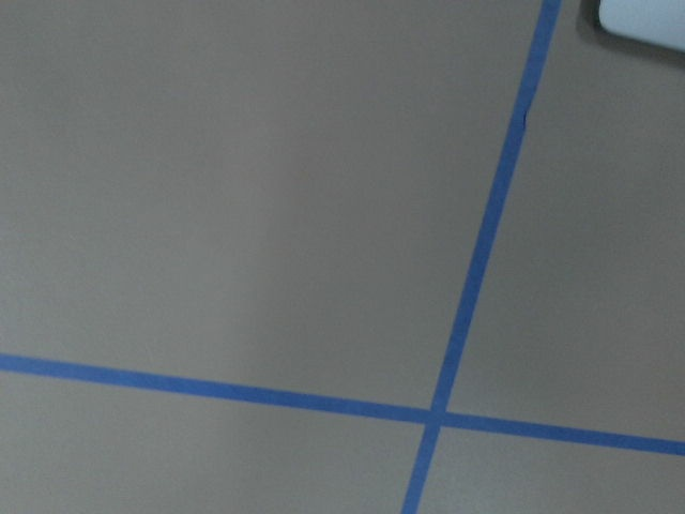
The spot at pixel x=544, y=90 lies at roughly 26 centimeters from the camera.
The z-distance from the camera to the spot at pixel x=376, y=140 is 26 centimeters.
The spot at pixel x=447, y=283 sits 28 centimeters from the camera.
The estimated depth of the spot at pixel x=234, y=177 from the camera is 26 centimeters.
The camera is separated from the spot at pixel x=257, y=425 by 29 centimeters.
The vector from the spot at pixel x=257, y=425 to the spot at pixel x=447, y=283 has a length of 14 centimeters.
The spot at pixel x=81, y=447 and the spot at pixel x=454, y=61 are 29 centimeters apart.
